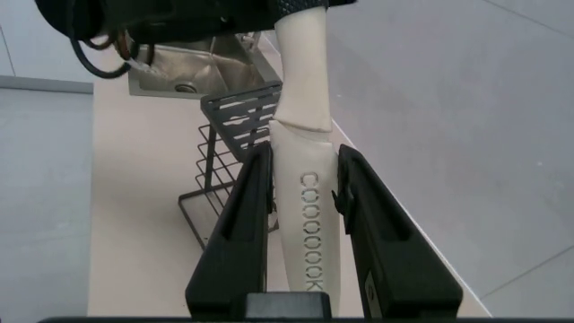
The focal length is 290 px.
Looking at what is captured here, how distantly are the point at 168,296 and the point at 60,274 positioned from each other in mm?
930

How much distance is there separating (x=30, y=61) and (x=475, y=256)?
1.96m

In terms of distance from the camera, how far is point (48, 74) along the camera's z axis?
59.71 inches

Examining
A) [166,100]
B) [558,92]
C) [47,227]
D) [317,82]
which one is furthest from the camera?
[47,227]

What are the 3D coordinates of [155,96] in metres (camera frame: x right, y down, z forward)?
(-0.271, -0.134, 0.613)

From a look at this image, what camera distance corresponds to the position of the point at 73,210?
1175 mm

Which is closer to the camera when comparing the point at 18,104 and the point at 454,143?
the point at 454,143

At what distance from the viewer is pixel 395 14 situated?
666 mm

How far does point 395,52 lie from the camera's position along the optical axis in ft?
2.22

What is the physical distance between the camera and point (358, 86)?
2.606 ft

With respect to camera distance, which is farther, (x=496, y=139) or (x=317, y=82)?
(x=496, y=139)

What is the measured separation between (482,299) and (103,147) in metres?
0.67

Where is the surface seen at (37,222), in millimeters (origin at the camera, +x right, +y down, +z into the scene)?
(-942, 235, 1108)

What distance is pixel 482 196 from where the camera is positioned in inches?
21.18

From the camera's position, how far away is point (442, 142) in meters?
0.60

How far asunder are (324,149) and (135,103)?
22.59 inches

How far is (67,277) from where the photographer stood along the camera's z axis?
3.285ft

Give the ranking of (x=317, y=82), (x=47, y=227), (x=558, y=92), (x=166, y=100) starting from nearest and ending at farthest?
(x=317, y=82), (x=558, y=92), (x=166, y=100), (x=47, y=227)

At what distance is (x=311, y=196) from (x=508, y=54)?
547 mm

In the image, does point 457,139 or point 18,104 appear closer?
point 457,139

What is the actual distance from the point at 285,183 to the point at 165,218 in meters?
0.36

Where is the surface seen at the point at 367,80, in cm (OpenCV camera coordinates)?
(21.6, -21.0, 76.5)

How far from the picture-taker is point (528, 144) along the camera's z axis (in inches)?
18.45
